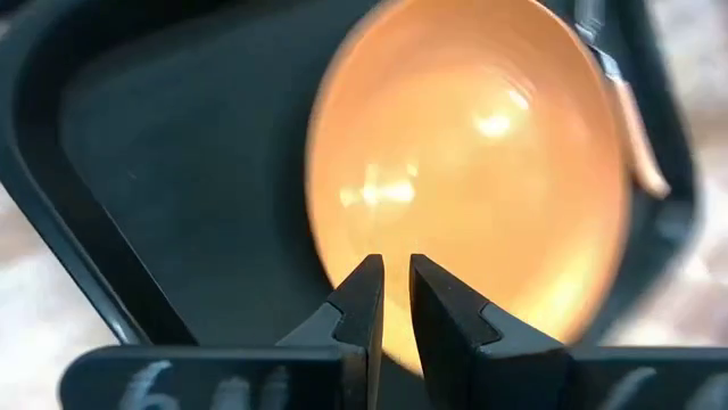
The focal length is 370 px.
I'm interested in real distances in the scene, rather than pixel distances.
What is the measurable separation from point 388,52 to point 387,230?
0.10m

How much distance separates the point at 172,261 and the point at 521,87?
259 millimetres

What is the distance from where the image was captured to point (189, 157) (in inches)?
7.51

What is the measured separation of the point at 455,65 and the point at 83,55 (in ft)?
0.68

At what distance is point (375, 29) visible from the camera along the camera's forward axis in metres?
0.20

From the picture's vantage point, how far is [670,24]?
1.184 feet

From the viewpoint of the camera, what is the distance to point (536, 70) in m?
0.27

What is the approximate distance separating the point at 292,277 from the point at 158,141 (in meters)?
0.10

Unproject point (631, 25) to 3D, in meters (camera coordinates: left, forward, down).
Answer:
(-0.234, 0.321, -0.161)

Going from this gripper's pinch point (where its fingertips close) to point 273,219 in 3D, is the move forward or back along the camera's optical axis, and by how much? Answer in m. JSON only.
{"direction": "forward", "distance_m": 0.099}

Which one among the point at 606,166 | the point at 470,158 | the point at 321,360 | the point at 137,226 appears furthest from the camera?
the point at 606,166

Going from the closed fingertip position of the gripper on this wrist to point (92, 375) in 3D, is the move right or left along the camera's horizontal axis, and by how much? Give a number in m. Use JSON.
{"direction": "left", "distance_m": 0.037}

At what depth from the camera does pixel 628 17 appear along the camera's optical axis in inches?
12.59

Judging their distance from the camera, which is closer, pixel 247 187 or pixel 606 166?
pixel 247 187

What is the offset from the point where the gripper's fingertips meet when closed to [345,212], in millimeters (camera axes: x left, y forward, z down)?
(22, 97, -17)

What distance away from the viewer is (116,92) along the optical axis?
0.582 ft

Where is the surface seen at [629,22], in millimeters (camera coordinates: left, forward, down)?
(-231, 321, -164)

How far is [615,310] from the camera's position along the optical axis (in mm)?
310

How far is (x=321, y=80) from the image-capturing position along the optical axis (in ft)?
0.72

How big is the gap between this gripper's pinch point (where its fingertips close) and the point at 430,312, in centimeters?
2.8

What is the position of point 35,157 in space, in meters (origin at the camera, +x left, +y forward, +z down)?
(0.143, 0.157, -0.022)

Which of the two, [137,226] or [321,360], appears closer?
[321,360]

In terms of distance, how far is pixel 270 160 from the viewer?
20.8 centimetres

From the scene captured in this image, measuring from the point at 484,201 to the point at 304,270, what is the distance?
13.5cm

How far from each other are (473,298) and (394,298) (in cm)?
15.5

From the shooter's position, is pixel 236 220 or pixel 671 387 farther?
pixel 236 220

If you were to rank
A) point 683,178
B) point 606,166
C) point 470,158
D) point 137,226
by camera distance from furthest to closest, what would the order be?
point 683,178, point 606,166, point 470,158, point 137,226
